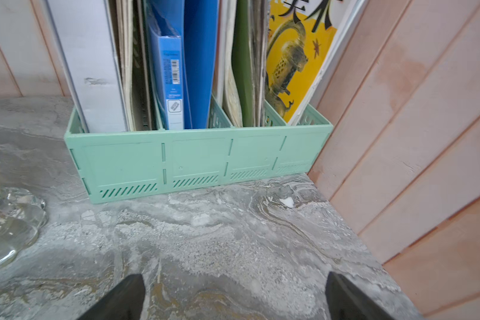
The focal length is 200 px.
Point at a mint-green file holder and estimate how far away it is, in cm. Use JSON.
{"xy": [127, 164], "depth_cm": 21.8}
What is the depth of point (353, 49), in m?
0.30
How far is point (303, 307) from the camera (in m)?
0.21
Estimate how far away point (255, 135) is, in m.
0.25
